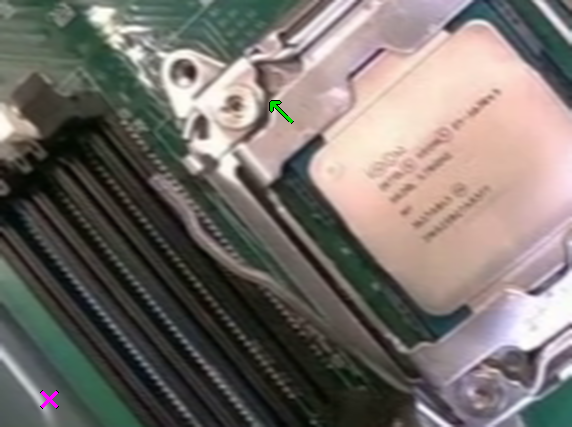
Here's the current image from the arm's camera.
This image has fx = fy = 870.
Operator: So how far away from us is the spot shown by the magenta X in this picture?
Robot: 17.8 cm
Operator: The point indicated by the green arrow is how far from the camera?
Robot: 15.7 cm
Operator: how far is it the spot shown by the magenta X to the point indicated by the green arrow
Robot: 7.7 cm
